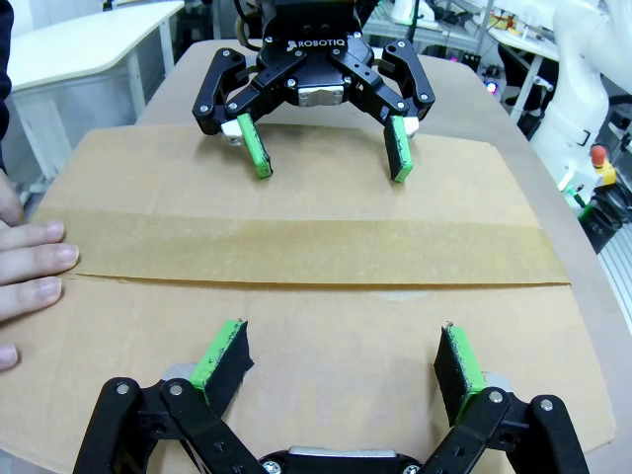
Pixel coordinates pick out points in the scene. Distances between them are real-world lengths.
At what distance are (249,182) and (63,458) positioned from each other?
183 millimetres

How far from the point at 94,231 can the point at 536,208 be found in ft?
1.505

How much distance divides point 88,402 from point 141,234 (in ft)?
0.322

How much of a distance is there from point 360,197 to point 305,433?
0.448 feet

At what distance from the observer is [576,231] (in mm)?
373

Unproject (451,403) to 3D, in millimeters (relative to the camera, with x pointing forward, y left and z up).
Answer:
(111, -47, -56)

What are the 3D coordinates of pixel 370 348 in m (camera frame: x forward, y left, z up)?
(0.153, -0.024, -0.047)

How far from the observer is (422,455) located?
0.117 meters

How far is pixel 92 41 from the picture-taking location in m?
0.711

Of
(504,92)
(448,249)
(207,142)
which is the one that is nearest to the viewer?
(448,249)

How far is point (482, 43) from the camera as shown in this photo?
1318mm

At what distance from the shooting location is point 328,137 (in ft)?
0.844

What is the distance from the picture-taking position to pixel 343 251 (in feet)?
0.611

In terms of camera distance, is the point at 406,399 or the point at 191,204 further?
the point at 191,204

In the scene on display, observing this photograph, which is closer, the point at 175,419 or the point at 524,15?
the point at 175,419

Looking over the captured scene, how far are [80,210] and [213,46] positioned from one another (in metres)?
0.564

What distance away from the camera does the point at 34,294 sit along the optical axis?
14.4 cm

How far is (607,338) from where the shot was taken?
0.276 m

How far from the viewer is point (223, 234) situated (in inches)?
7.49

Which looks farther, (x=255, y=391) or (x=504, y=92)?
(x=504, y=92)

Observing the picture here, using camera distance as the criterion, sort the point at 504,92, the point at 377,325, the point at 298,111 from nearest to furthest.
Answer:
the point at 377,325 → the point at 298,111 → the point at 504,92

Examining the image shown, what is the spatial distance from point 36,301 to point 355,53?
24.6 centimetres

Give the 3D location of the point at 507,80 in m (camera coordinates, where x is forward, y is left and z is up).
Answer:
(1.943, -1.239, 1.053)
